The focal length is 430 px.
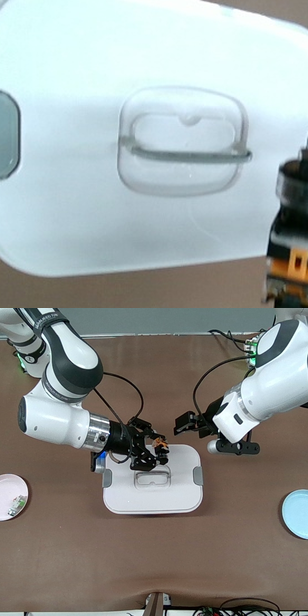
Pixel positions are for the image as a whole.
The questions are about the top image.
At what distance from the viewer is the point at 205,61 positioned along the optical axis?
1.282 ft

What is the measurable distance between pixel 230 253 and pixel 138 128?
16.3 cm

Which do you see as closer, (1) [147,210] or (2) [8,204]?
(2) [8,204]

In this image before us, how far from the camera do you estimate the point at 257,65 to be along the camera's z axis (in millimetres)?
413

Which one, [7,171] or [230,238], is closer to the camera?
[7,171]

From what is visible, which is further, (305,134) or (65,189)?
(305,134)

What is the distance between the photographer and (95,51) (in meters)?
0.354

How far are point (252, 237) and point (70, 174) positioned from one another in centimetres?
19.9

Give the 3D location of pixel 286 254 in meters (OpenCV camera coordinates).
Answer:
(0.059, 0.045, 0.184)

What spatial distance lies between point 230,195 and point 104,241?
13.0cm

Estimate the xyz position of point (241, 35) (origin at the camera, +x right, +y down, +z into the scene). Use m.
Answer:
(0.080, -0.108, 0.399)

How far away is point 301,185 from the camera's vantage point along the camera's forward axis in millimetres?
175

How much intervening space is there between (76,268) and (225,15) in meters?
0.257

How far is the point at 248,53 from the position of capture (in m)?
0.406

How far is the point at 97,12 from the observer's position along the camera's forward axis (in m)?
0.349

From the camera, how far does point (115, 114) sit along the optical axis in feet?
1.212

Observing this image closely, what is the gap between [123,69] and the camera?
364 mm
